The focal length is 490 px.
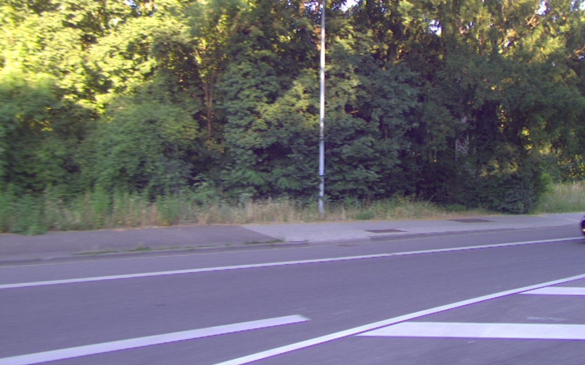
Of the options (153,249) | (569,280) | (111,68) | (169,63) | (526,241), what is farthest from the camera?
(169,63)

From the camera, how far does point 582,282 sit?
731cm

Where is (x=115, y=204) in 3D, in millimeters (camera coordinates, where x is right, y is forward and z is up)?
(-5001, 13644, -586)

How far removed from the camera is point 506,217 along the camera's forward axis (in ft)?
60.7

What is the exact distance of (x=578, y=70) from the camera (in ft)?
60.4

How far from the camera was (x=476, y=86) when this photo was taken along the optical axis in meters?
17.3

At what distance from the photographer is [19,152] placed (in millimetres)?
13644

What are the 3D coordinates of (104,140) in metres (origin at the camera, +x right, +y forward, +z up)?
(-5.70, 14.61, 1.21)

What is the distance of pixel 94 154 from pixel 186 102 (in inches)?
173

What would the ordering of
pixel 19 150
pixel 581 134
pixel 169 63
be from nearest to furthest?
pixel 19 150
pixel 169 63
pixel 581 134

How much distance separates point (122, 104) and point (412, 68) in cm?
1142

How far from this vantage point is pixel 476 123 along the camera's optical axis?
21070 millimetres

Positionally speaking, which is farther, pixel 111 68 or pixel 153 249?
pixel 111 68

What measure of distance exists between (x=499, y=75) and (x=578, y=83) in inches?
152

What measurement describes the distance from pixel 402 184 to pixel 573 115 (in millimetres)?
6915

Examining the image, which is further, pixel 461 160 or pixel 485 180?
pixel 461 160

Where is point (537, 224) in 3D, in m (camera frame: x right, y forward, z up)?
(8.43, 17.18, -1.39)

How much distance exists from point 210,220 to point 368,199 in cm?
722

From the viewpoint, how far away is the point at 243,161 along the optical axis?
54.7 feet

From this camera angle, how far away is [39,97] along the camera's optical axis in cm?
1351

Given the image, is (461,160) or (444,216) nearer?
(444,216)

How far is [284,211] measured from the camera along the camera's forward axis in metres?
15.9

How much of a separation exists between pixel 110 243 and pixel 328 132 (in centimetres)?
896
